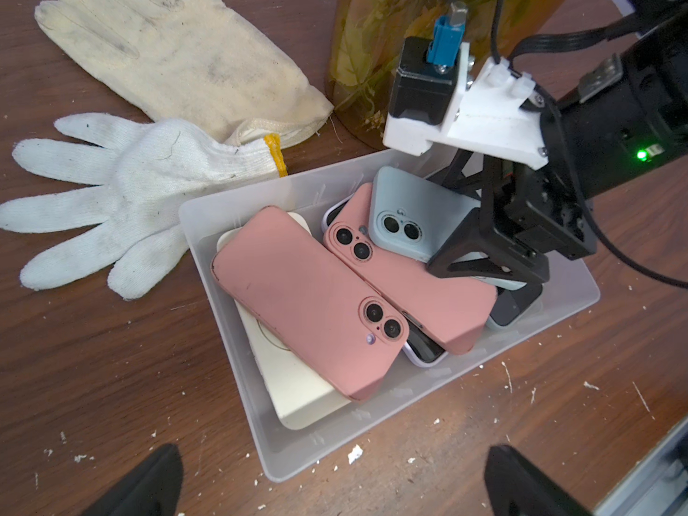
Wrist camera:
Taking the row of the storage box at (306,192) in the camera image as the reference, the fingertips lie below it.
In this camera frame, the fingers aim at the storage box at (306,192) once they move up.
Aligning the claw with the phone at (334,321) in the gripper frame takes 0.1 inches to the right and 2.2 inches down.
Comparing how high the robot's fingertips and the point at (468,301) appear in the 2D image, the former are lower.
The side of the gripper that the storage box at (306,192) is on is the left.
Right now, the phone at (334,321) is 5.6 inches from the gripper tips.
